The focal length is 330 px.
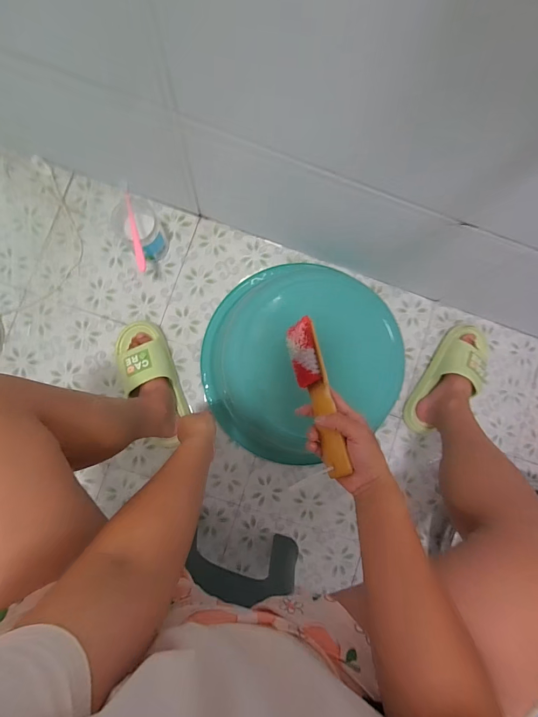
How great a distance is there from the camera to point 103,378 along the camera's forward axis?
28.64 inches

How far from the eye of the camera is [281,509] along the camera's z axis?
75.8 cm

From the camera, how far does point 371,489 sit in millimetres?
371

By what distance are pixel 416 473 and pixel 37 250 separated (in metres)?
1.005

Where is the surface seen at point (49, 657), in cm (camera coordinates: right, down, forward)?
(-12.0, 16.4, 18.1)

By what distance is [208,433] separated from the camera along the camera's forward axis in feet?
1.633

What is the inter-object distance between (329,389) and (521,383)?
69.2 cm

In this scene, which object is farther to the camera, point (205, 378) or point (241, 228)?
point (241, 228)

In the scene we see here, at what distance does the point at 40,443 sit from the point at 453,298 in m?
0.886

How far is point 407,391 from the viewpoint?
0.795m

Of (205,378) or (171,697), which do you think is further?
(205,378)

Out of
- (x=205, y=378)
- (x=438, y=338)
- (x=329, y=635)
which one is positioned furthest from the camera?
(x=438, y=338)

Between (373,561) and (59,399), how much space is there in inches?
15.05

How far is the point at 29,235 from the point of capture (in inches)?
28.99

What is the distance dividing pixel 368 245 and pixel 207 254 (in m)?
0.377

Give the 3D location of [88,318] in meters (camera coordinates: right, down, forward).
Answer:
(-0.405, -0.089, 0.740)

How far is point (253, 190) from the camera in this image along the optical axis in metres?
0.763

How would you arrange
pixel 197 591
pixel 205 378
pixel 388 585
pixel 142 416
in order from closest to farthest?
pixel 388 585
pixel 197 591
pixel 142 416
pixel 205 378

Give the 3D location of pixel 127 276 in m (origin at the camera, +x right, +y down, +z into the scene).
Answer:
(-0.322, -0.187, 0.753)

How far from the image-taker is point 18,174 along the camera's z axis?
2.426ft

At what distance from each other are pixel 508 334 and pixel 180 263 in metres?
0.824

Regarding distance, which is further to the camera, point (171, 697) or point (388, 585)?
point (388, 585)

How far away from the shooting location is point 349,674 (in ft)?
1.142
